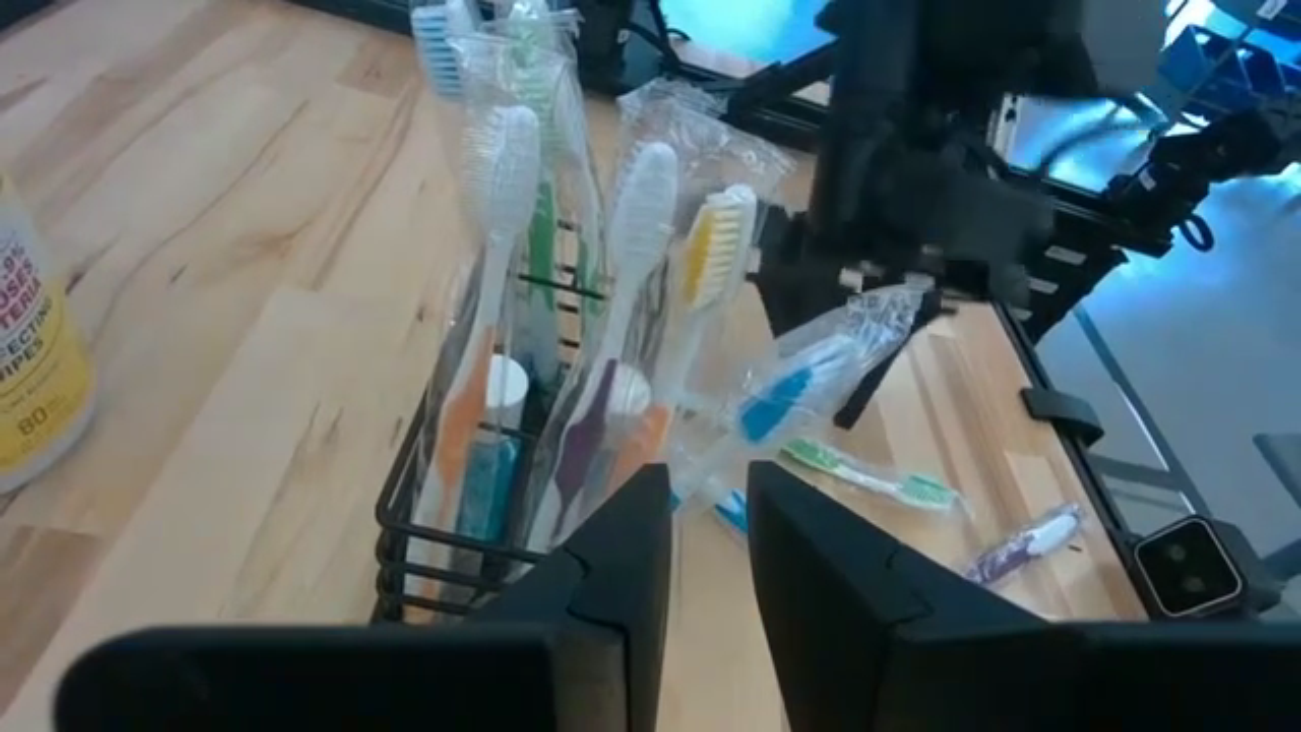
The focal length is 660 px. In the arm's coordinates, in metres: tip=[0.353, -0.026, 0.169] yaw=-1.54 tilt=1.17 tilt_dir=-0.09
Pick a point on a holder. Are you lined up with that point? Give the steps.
Holder: at (499, 478)
Spot straight below the gripper: below the image
Error right in the image: about -0.036 m
Error up in the image: about 0.062 m
Image right, in the arm's axes = (cos(yaw), sin(yaw)) = (cos(-1.54), sin(-1.54)) = (0.031, -1.000)
Image up, in the arm's axes = (-sin(yaw), cos(yaw)) = (1.000, 0.031)
Move = error right * image right + error up * image up = -0.036 * (0.031, -1.000) + 0.062 * (1.000, 0.031) = (0.061, 0.038) m
Goal = tip + move = (0.353, -0.026) + (0.061, 0.038) = (0.414, 0.012) m
Length of the move = sqrt(0.061^2 + 0.038^2) = 0.072 m
Lined up (within 0.02 m)? 0.072 >= 0.02, so no
